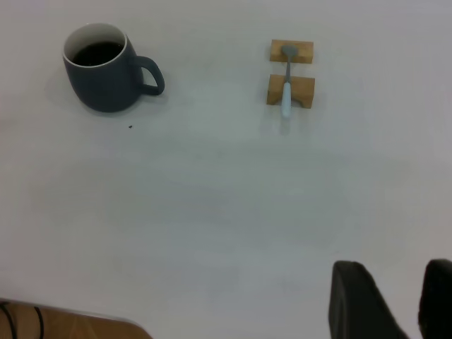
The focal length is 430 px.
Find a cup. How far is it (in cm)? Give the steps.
Position in the image: (106, 81)
Opposite edges: (93, 24), (128, 107)
Size in the image = sqrt((128 - 93)**2 + (107 - 24)**2) = 90 px
True size ~ 11.3 cm
Depth = focal length * true size / size in the image = 430 * 11.3 / 90 = 54.0 cm
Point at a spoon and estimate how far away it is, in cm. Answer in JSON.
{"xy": [287, 84], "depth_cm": 54.8}
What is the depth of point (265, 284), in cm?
46.2
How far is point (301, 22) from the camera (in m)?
0.662
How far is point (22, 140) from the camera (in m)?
0.564
